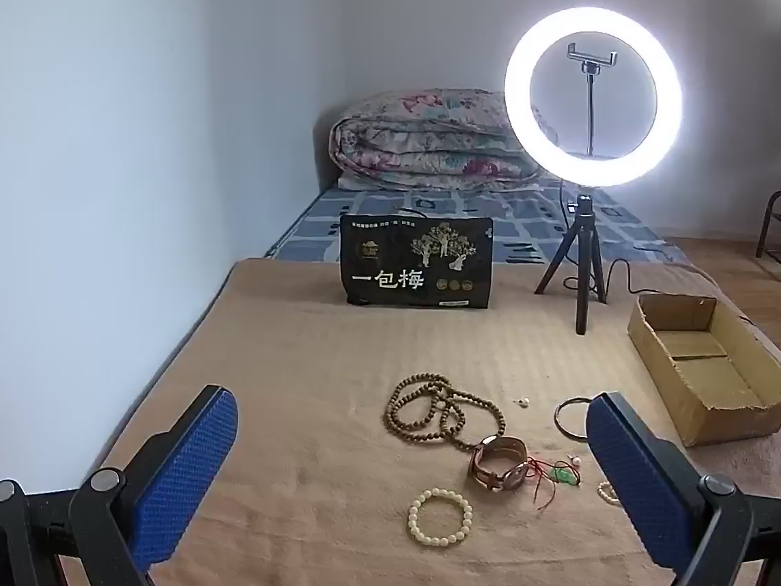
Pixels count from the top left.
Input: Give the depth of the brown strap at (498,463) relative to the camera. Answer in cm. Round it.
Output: I'd estimate 39 cm.
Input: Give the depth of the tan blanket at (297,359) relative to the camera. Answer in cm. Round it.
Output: I'd estimate 55 cm.
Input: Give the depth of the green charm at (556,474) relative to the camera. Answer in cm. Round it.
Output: I'd estimate 37 cm.
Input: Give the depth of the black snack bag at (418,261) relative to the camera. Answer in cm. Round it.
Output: I'd estimate 65 cm.
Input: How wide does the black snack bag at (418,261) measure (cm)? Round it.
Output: Just about 14 cm.
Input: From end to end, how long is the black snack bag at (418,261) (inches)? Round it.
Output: My estimate is 9 in.
